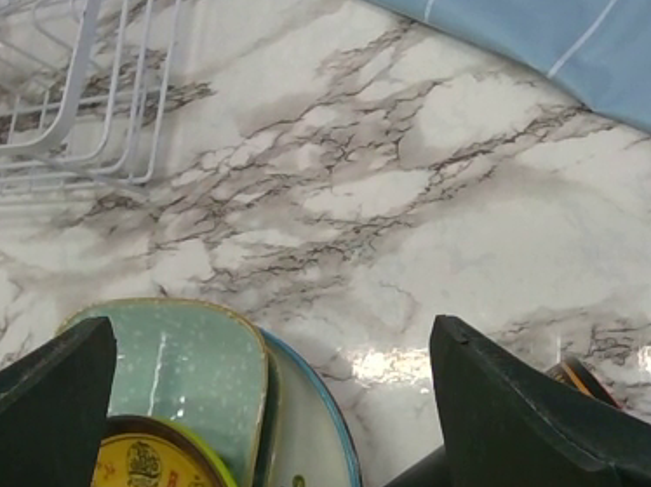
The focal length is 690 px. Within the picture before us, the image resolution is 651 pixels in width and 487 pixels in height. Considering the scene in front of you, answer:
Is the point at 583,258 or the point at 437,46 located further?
the point at 437,46

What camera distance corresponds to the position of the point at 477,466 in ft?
0.36

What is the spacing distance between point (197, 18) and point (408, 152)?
197mm

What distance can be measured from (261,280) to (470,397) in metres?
0.29

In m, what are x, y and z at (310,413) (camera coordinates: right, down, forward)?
(-0.008, 0.085, 0.344)

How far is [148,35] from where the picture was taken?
489 millimetres

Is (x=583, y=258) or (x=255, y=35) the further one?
(x=255, y=35)

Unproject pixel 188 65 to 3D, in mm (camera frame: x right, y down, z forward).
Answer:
(-94, -123, 467)

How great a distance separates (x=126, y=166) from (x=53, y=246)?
0.252 ft

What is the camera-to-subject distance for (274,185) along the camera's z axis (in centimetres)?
41.3

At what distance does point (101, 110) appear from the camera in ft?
1.60

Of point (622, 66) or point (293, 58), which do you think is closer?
point (622, 66)

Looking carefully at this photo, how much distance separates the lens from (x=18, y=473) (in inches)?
3.75

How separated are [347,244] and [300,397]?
90mm

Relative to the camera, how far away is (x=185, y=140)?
1.475ft

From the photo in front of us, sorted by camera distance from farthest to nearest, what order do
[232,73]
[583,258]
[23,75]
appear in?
[23,75] > [232,73] > [583,258]

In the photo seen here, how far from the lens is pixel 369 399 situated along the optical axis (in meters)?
0.35

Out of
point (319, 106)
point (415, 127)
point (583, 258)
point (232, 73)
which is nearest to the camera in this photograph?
point (583, 258)

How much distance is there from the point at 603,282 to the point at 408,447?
123mm

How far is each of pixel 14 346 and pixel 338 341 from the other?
237mm

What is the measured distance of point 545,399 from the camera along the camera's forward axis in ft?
0.31

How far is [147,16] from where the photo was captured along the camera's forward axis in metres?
0.46

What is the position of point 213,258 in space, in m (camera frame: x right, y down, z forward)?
(-0.069, 0.009, 0.415)
